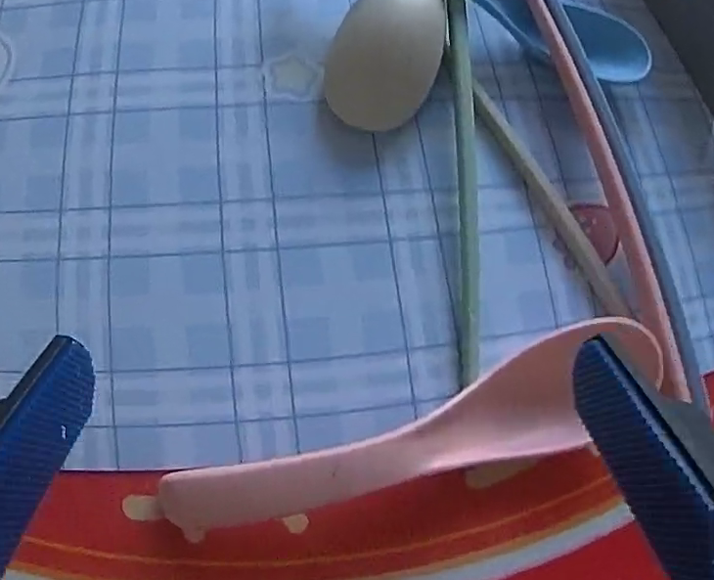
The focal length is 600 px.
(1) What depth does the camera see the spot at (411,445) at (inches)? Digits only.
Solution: 6.2
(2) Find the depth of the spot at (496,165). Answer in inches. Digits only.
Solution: 8.0
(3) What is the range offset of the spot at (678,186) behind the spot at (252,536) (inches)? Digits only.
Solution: 2.2
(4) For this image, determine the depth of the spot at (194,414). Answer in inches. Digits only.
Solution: 6.5
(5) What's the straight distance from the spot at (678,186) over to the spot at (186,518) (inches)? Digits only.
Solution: 8.4
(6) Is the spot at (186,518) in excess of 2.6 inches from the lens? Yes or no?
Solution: Yes.
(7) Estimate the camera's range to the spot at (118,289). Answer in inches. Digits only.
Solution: 6.7
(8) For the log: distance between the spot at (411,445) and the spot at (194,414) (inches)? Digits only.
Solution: 2.4
